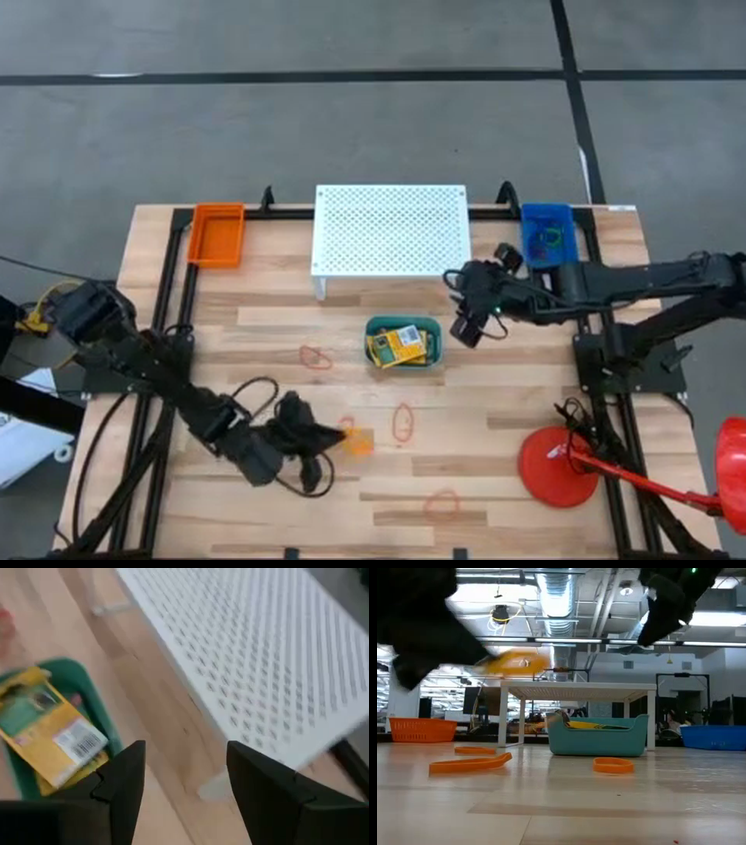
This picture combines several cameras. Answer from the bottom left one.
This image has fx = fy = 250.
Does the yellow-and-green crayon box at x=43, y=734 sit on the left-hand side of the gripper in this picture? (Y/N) Y
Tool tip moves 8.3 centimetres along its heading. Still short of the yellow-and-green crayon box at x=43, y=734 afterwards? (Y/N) Y
